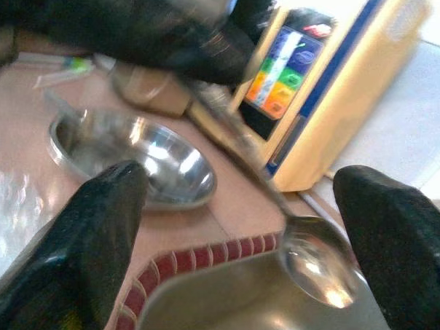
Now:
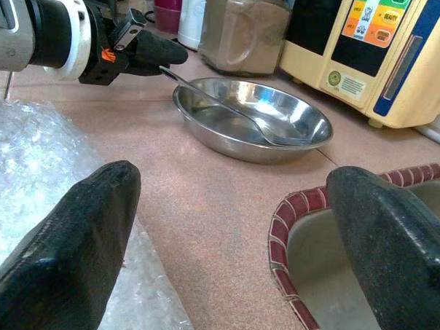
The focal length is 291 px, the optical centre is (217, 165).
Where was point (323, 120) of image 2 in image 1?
[210, 174]
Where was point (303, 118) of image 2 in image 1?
[193, 169]
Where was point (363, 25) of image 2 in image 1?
[263, 93]
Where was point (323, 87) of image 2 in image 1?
[224, 140]
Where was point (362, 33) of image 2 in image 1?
[262, 100]
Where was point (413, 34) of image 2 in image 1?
[300, 114]
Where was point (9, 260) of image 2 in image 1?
on the gripper
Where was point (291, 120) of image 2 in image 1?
[182, 169]
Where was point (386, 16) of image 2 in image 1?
[281, 92]
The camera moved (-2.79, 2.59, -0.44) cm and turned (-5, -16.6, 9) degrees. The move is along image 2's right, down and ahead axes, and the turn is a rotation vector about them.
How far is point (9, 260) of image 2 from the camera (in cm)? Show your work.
Match in image 1: it moves with the camera, so can't triangulate
Estimated depth ≈ 5.6 cm
